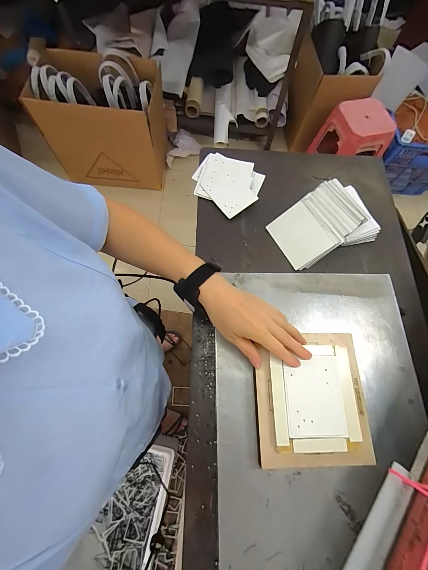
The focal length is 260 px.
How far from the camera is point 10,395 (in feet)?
0.620

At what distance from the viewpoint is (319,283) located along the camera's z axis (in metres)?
0.462

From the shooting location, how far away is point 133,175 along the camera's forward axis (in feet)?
5.297

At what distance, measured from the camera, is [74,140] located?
4.634 feet

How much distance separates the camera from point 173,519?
1.093 m

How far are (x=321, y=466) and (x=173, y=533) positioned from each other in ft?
3.612

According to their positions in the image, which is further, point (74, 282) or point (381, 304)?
point (381, 304)

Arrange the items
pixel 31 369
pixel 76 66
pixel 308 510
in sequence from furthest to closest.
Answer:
pixel 76 66 → pixel 308 510 → pixel 31 369

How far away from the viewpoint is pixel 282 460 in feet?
1.138

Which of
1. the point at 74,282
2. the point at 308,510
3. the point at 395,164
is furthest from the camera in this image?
the point at 395,164

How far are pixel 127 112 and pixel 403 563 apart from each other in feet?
5.224

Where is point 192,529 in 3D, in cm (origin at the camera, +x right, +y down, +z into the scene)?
(-2.9, 33.6, 35.7)

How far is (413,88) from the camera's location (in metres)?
1.612

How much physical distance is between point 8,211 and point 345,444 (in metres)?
0.468

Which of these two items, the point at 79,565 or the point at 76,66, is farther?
the point at 76,66

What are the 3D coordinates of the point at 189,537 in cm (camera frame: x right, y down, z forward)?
(-3.3, 34.2, 35.3)

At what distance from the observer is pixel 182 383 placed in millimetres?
1260

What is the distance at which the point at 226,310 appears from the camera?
0.363m

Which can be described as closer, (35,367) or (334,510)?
(35,367)

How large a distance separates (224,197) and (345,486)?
0.520m

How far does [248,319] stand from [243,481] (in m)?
0.221

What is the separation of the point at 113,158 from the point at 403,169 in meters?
1.821

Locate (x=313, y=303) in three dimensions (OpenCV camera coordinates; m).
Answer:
(0.173, 0.032, 0.454)
